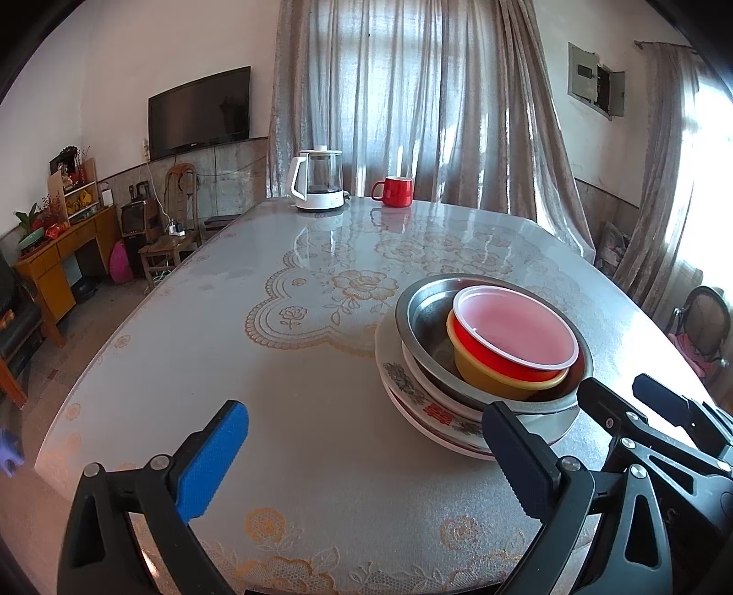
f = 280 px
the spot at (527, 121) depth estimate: 128.0 cm
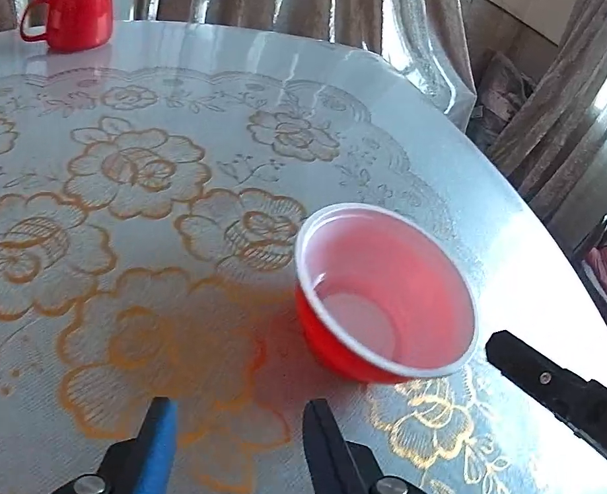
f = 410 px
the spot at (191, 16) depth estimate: 140.9 cm
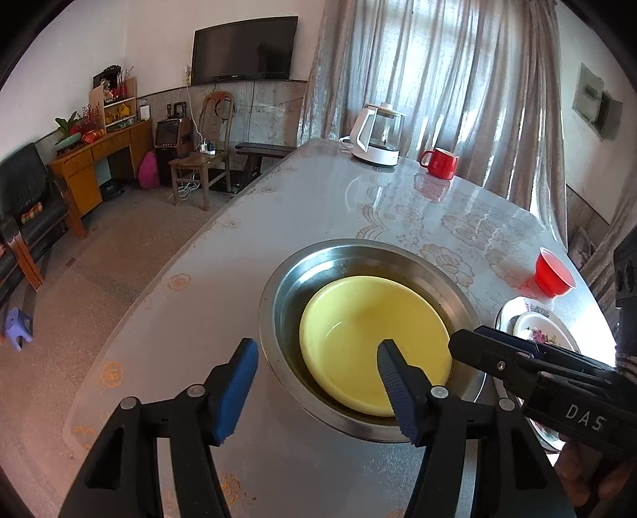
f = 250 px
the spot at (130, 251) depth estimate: 135.8 cm
